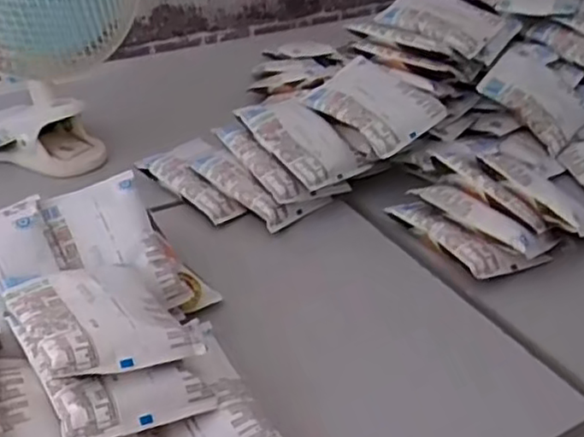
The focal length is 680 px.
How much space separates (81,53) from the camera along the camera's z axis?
0.75m

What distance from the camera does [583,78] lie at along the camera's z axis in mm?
879

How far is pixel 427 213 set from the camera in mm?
666

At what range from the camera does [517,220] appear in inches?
24.83

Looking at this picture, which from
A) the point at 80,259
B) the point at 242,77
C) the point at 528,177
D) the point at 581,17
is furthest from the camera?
the point at 242,77

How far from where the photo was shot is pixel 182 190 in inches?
27.47

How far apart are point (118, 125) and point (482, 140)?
1.851 ft

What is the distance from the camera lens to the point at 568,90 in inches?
32.81

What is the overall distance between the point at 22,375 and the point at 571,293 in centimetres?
58.5

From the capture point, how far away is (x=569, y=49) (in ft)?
2.87

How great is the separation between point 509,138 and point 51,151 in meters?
0.54

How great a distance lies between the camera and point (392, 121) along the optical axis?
0.71 meters

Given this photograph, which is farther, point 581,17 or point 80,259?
point 581,17

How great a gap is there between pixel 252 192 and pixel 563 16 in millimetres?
490

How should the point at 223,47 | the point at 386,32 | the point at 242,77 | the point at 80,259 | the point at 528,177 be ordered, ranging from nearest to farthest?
the point at 80,259
the point at 528,177
the point at 386,32
the point at 242,77
the point at 223,47

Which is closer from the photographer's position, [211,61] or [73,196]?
[73,196]

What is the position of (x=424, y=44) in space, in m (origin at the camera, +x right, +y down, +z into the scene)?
(0.151, -0.199, 0.781)

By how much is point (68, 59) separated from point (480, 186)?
46.5 centimetres

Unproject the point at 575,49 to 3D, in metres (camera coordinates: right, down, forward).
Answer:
(0.358, -0.214, 0.873)

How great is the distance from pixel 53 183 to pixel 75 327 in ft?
1.32

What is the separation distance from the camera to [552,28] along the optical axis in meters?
0.89

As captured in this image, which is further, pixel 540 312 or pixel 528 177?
pixel 540 312

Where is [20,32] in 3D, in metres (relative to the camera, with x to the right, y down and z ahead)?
(-0.295, -0.202, 0.724)
